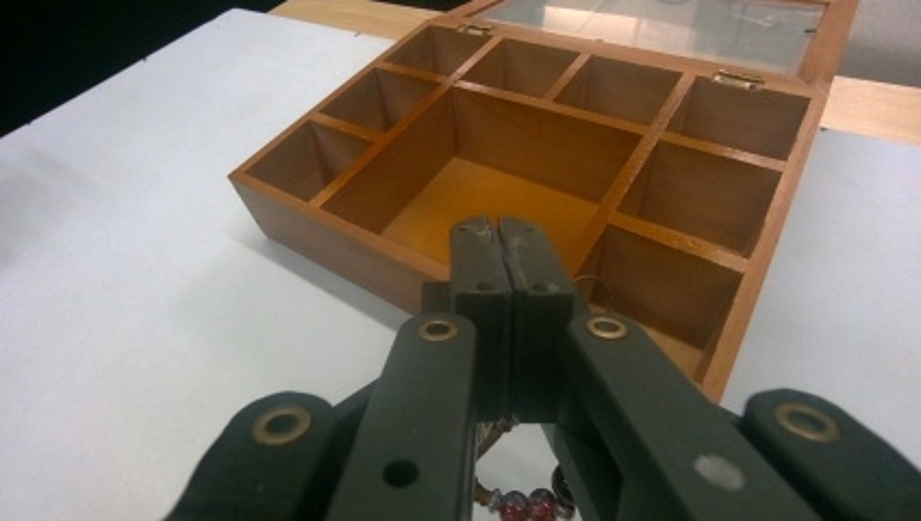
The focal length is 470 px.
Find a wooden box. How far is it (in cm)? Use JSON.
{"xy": [617, 142], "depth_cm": 24.9}
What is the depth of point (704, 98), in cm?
27.1
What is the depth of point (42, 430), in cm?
23.2
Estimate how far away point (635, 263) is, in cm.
21.2
